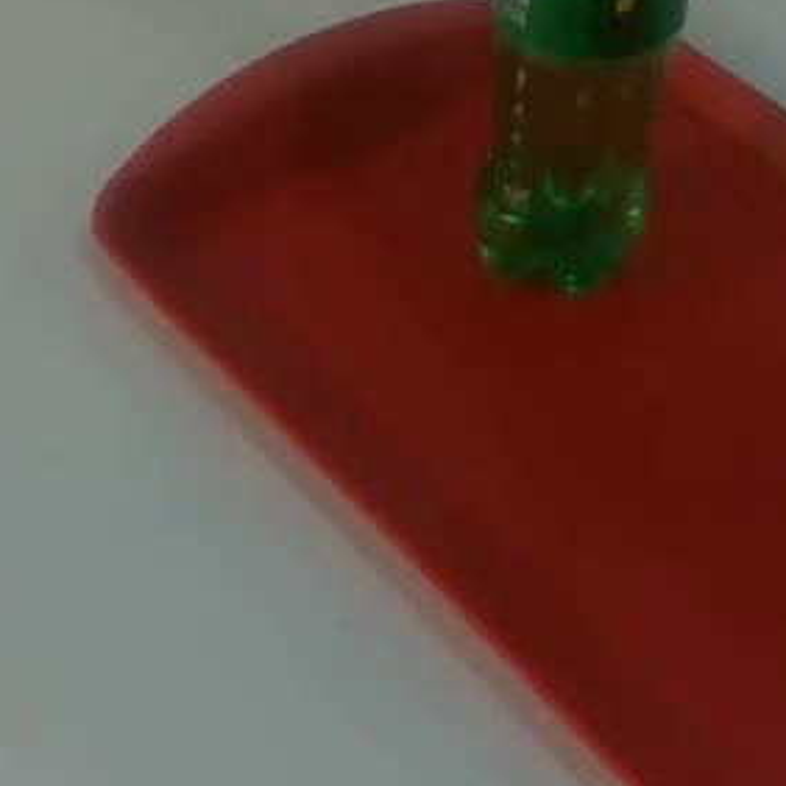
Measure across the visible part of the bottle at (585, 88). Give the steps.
Real size ≈ 5.2 cm
Endpoints: (498, 76), (658, 99)
Size in pixels = √((658 - 498)² + (99 - 76)²) = 162 px
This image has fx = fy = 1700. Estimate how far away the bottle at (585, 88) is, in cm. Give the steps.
Distance = focal length · real size / size in pixels = 1700 · 5.2 / 162 = 54.6 cm
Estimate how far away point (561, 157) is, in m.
0.564
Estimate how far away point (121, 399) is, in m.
0.567
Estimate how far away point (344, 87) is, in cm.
65.5
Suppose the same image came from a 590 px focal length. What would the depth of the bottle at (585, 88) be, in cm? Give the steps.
Distance = focal length · real size / size in pixels = 590 · 5.2 / 162 = 18.9 cm
